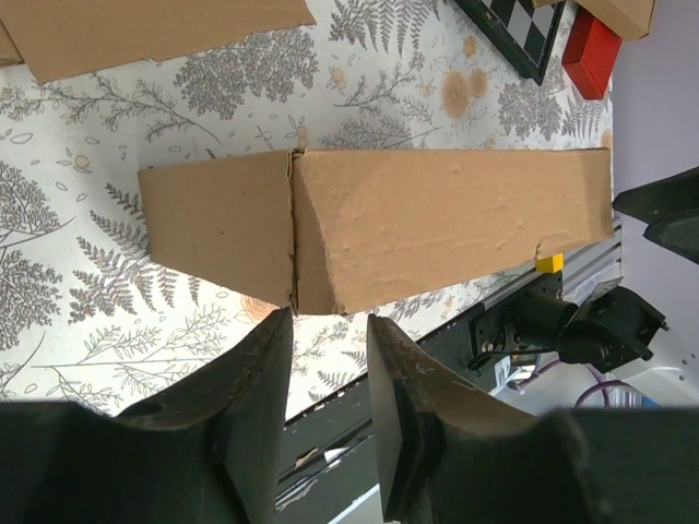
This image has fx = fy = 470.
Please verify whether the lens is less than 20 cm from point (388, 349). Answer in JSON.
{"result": true}
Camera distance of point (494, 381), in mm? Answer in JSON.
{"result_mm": 598}
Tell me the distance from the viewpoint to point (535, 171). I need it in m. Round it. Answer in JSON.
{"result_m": 0.25}
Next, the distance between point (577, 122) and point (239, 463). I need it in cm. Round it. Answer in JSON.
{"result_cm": 71}
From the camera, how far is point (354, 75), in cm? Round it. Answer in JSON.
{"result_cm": 40}
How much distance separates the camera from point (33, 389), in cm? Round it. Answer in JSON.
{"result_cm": 28}
